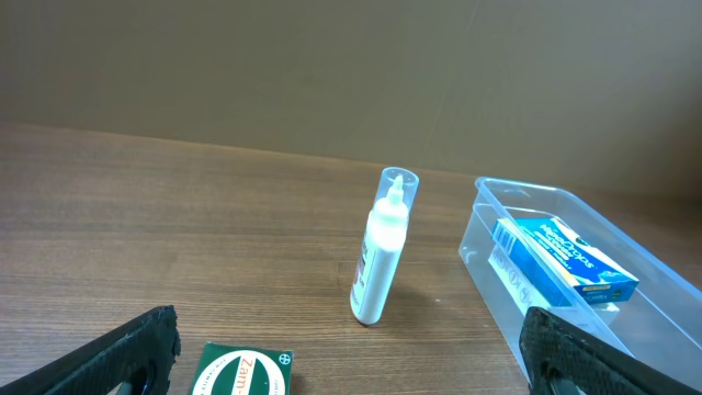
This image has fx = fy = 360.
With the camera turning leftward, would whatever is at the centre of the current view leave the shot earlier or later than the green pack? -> earlier
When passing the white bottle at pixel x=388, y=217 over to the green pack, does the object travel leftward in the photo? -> yes
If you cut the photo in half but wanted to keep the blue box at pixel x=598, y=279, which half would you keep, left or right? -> right
